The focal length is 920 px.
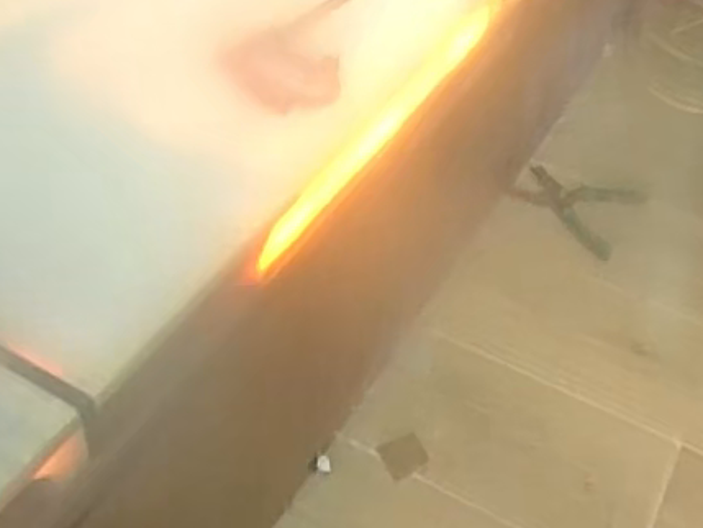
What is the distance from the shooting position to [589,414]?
112.4 cm

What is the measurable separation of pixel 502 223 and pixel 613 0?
0.553 meters

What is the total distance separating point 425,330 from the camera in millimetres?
1191

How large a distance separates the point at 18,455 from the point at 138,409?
0.309 feet

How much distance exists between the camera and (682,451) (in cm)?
110.0

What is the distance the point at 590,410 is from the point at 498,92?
42.6cm

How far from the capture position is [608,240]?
1.339m

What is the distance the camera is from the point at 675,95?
5.454 ft

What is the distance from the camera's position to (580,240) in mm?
1343

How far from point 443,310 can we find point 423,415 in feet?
0.544

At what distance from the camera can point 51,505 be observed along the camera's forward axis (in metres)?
0.560

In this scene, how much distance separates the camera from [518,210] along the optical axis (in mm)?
1379

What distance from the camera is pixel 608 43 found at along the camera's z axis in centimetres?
165.5

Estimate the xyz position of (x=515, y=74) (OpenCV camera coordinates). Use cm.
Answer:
(22.4, -26.0, 124.5)

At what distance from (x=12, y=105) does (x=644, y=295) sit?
88.4 cm

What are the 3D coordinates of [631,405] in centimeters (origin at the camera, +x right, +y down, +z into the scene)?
(34.7, 17.4, 114.9)

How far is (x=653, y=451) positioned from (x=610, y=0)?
872mm

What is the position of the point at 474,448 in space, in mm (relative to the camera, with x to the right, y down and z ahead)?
(143, 213, 1084)
